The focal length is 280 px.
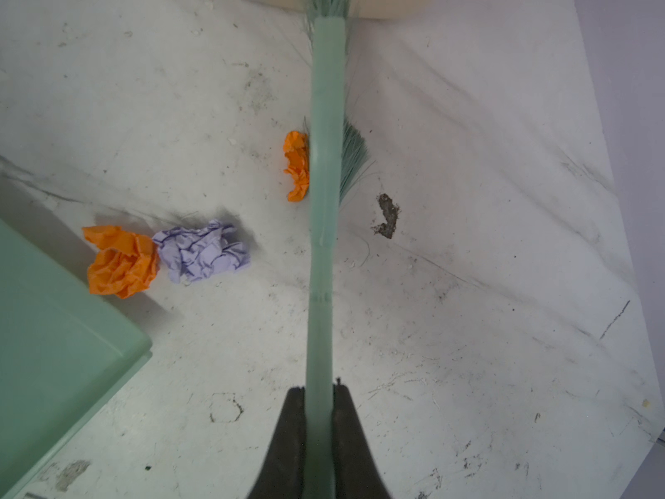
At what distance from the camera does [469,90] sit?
0.772 feet

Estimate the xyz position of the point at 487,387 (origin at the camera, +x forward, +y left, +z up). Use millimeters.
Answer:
(296, -154, -129)

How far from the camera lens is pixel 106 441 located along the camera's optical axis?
6.13 inches

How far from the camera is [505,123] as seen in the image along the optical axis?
25.8 centimetres

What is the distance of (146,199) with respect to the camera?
0.486ft

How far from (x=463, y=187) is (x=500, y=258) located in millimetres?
80

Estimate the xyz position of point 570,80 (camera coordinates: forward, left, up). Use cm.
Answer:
(28.8, -23.3, 15.6)

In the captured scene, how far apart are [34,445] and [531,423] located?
43.8 cm

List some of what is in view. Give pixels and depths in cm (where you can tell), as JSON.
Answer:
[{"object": "brush", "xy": [321, 241]}, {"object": "dustpan", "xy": [6, 345], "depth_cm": 13.0}]

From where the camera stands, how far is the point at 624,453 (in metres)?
0.45

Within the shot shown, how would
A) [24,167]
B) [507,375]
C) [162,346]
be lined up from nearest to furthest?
[24,167], [162,346], [507,375]

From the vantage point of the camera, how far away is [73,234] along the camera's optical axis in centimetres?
13.6

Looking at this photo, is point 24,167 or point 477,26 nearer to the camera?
point 24,167

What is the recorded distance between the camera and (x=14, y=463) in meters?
0.14

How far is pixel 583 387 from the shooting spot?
375mm

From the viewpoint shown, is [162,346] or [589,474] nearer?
[162,346]

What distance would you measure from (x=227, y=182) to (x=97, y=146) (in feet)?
0.21

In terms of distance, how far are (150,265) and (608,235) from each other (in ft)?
1.54
